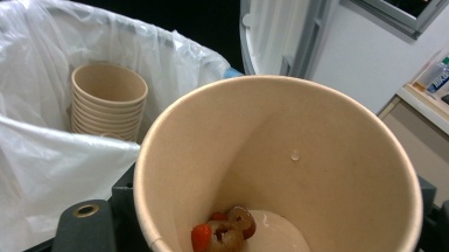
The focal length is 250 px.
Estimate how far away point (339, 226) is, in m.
0.10
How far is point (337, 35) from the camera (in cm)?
146.9
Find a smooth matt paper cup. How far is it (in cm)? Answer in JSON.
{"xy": [317, 152], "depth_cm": 10.8}
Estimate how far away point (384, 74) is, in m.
1.30
